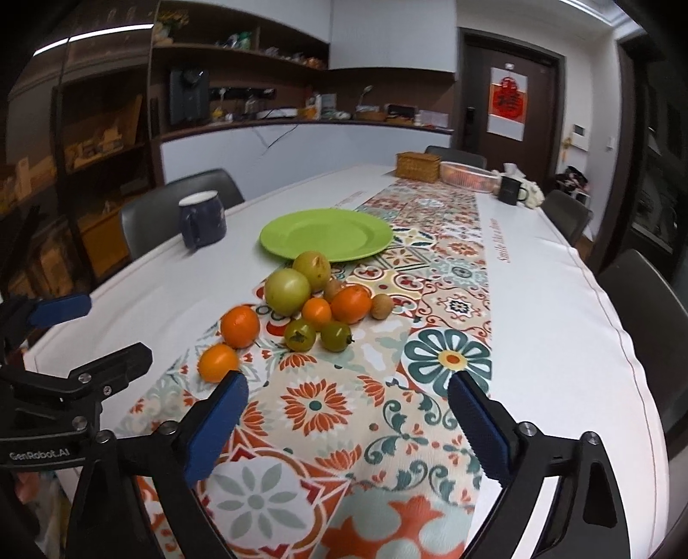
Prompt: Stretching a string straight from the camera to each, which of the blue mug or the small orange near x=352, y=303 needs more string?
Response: the blue mug

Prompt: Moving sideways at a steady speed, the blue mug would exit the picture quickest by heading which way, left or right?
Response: left

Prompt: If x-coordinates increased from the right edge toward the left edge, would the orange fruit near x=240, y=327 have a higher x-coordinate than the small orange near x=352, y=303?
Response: yes

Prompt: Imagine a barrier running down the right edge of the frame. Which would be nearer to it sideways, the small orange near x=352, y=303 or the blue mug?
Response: the small orange

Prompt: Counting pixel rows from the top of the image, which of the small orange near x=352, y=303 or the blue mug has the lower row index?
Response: the blue mug

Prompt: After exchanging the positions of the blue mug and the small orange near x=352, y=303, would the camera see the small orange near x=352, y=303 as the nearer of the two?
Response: no

